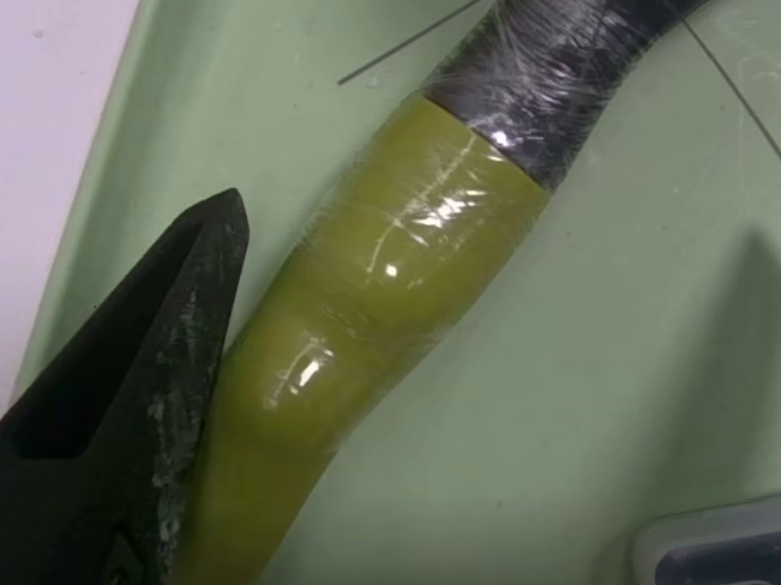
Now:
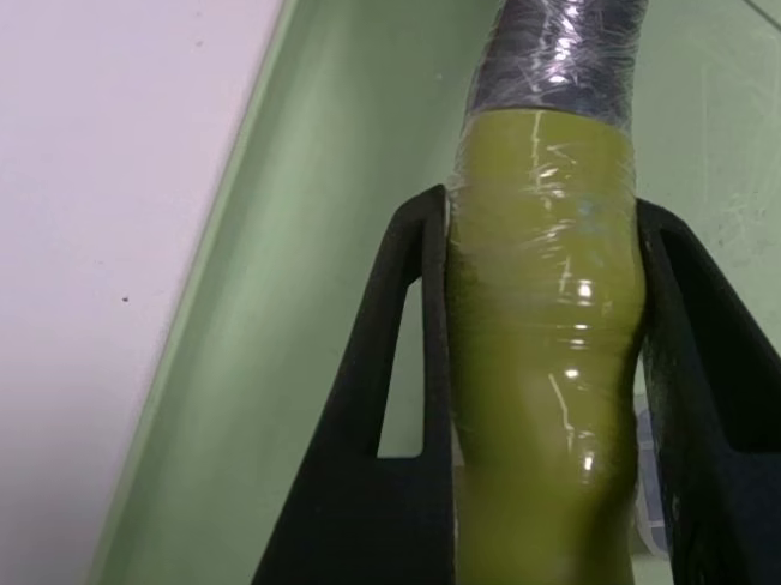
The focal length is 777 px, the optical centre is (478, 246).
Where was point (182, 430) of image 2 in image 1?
hidden
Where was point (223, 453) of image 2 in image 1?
out of view
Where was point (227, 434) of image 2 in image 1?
hidden
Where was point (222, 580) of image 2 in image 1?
out of view
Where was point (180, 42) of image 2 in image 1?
[15, 30]
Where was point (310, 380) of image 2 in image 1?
hidden
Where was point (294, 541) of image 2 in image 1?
on the gripper
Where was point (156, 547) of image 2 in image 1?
out of view
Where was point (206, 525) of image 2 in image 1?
out of view
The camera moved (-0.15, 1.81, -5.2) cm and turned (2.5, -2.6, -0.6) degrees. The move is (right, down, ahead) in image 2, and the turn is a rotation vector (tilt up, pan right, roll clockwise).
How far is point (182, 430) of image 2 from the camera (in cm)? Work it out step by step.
Same point in image 1: hidden, so can't triangulate
Depth ≈ 18.7 cm
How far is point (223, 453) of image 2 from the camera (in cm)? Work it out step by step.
Same point in image 1: out of view, so can't triangulate
Depth ≈ 18.6 cm
